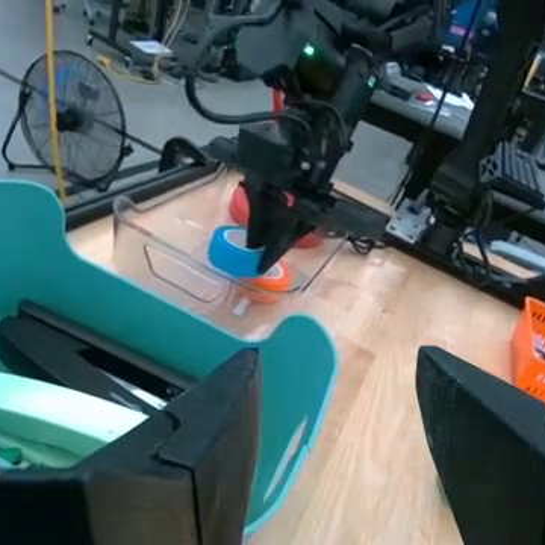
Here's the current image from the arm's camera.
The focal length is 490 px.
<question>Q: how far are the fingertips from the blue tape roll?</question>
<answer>362 millimeters</answer>
